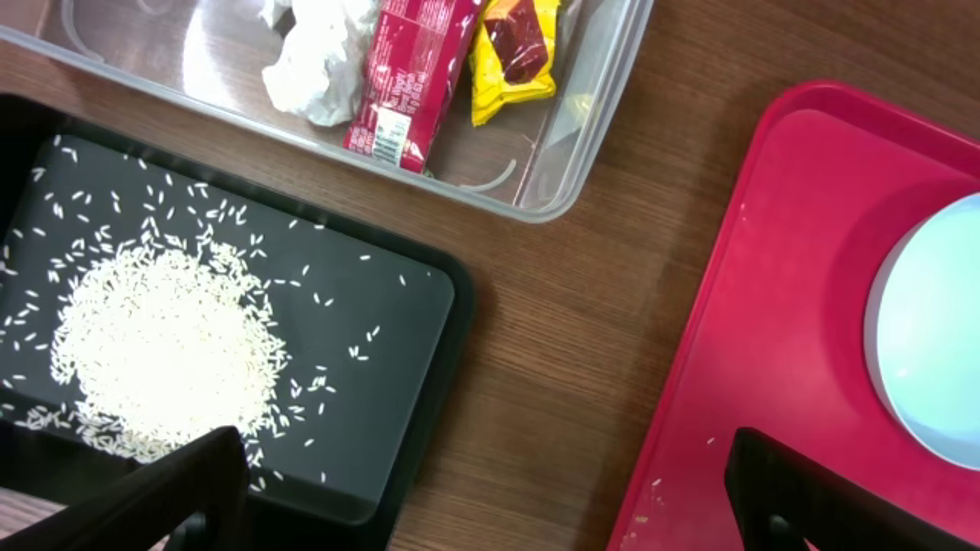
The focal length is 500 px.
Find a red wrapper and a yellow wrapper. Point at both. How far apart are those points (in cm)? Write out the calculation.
Red wrapper: at (417, 55), depth: about 25.2 cm
Yellow wrapper: at (512, 83), depth: about 27.5 cm
Difference across the image: about 4.9 cm
Depth difference = 27.5 - 25.2 = 2.3 cm
Distance = sqrt(difference across the image^2 + depth difference^2) = sqrt(4.9^2 + 2.3^2) = 5.4 cm
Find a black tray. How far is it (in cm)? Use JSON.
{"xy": [311, 515], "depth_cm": 29.4}
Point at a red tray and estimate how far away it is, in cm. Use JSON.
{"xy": [855, 167], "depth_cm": 32.8}
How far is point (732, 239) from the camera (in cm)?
32.0
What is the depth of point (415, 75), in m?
0.26
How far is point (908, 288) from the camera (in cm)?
33.0
